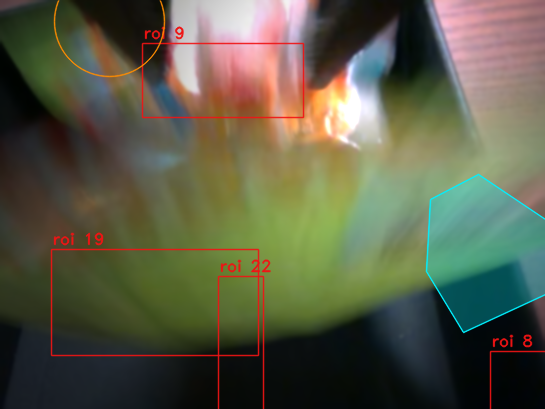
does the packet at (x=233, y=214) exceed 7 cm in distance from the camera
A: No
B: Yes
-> B
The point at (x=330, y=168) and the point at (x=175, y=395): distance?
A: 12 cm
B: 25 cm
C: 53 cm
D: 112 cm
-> A
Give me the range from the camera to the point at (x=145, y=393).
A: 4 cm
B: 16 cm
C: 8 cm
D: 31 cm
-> B
